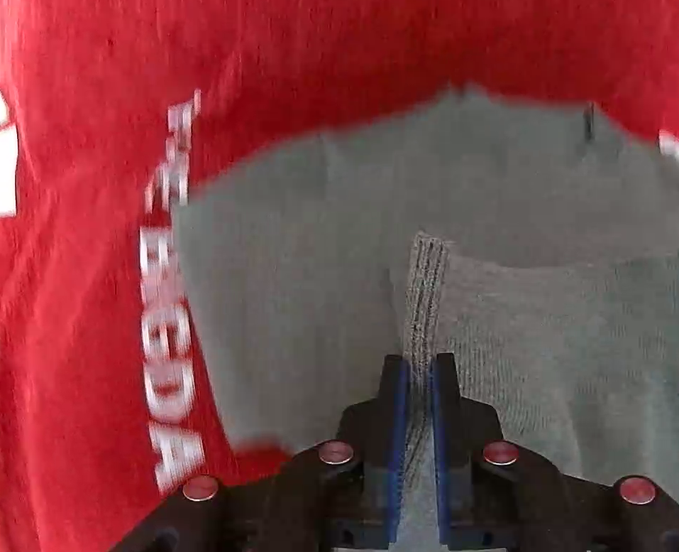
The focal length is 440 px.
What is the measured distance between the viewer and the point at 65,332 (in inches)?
10.12

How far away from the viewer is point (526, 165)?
0.29m

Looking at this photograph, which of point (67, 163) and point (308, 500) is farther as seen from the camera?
point (67, 163)

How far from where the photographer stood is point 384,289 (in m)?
0.25

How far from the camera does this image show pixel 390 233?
0.869 feet

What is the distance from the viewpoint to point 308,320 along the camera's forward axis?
0.801 ft

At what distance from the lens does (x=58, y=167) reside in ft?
0.99

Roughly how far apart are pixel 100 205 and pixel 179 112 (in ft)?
0.29

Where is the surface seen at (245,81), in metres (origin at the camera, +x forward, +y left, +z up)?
(0.265, 0.066, 0.126)

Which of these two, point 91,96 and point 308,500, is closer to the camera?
point 308,500

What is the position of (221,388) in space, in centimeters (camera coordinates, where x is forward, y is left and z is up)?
(22.2, 6.4, -6.0)

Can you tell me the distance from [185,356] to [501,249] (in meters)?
0.21

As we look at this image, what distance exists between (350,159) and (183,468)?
0.725ft

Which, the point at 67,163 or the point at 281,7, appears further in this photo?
the point at 67,163

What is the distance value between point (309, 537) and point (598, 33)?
0.34 meters

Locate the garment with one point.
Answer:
(559,337)

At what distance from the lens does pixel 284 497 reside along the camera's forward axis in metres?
0.07

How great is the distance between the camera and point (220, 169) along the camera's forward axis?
0.29 meters
